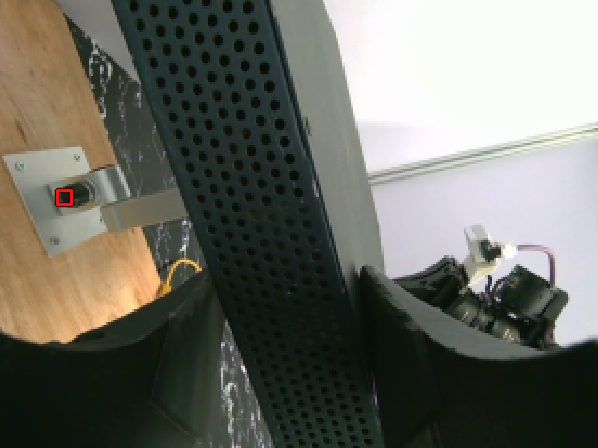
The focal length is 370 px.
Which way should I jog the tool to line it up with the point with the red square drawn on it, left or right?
Left
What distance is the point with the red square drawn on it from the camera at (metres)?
0.339 meters
